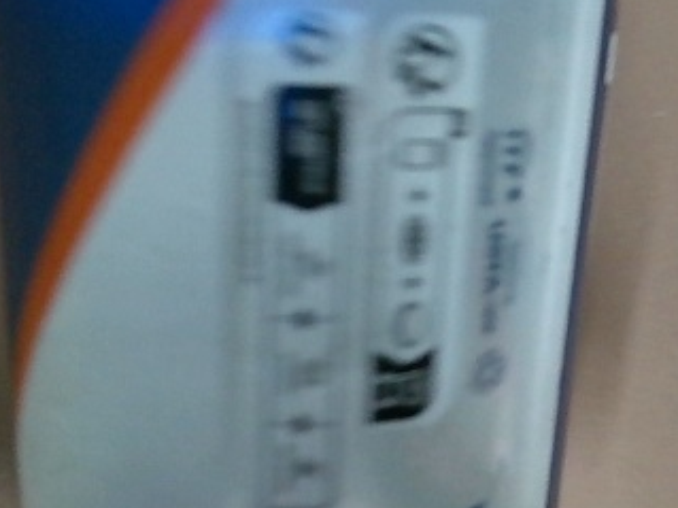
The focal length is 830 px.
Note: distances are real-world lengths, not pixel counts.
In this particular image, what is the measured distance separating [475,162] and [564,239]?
3.3cm

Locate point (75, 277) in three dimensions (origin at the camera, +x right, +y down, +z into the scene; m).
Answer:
(-0.028, 0.003, 0.088)

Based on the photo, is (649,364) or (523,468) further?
(649,364)

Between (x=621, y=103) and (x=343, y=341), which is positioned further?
(x=621, y=103)

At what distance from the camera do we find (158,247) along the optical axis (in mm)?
85

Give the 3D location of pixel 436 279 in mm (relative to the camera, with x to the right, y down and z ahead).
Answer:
(11, 3, 91)

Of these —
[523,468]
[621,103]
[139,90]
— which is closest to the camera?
[139,90]

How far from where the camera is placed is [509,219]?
9.6cm

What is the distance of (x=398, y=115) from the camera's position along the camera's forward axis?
8.5 centimetres

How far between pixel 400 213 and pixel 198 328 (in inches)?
0.96

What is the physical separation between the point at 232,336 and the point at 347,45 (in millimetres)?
32

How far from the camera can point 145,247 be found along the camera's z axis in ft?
0.280

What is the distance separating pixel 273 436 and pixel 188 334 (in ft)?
0.047

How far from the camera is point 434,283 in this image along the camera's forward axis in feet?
0.299

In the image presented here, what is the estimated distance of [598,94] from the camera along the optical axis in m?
0.132

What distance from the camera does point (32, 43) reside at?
86 mm

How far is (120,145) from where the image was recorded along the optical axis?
8.4cm

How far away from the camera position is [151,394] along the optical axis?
0.089 meters

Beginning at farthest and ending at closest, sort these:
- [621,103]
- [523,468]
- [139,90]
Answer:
[621,103], [523,468], [139,90]

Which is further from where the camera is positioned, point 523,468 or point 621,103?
point 621,103

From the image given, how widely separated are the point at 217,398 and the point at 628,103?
4.07 inches

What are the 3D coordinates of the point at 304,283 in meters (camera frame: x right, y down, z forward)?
(-0.003, 0.003, 0.086)

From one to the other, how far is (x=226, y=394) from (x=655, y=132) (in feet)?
0.347
